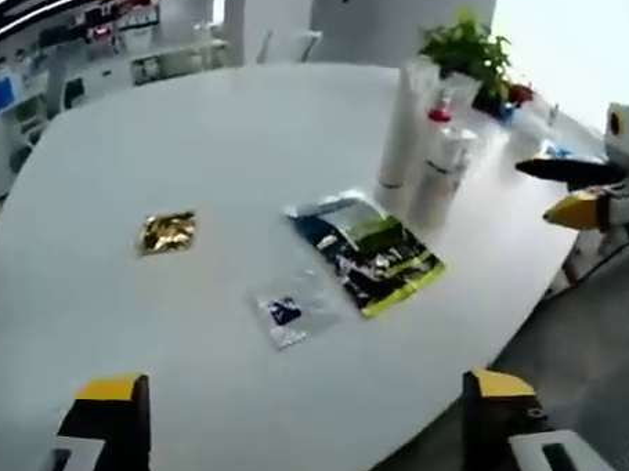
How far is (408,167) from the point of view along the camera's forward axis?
1.097ft

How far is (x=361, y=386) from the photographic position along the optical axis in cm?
20.4

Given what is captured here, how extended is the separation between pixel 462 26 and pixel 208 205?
3.563ft

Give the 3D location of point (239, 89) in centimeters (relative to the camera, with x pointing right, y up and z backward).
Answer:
(-20.8, 42.4, -74.7)

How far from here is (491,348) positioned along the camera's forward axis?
0.764 feet

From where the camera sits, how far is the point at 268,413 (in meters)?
0.181

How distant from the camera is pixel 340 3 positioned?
2476mm

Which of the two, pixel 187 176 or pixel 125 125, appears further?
pixel 125 125

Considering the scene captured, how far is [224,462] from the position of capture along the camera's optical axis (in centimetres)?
14.9

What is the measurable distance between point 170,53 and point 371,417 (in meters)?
2.609

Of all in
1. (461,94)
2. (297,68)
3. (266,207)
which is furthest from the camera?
(297,68)

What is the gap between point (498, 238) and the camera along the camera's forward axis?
35.9cm

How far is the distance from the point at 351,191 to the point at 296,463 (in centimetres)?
32.5

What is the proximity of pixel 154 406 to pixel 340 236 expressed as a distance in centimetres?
24.7

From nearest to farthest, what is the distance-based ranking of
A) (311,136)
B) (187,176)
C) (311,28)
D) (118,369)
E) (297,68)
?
(118,369), (187,176), (311,136), (297,68), (311,28)

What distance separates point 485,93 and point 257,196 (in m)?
1.031

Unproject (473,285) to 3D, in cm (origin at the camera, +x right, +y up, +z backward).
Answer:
(17.9, -5.3, -29.1)

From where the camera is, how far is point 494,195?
1.473 feet

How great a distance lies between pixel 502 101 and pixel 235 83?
3.210 ft

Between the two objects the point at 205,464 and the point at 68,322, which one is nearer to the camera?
the point at 205,464

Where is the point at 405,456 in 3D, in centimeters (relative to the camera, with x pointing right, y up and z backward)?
(7.0, -16.0, -16.1)

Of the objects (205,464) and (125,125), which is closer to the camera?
(205,464)

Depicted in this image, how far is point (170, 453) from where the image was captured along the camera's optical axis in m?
0.145
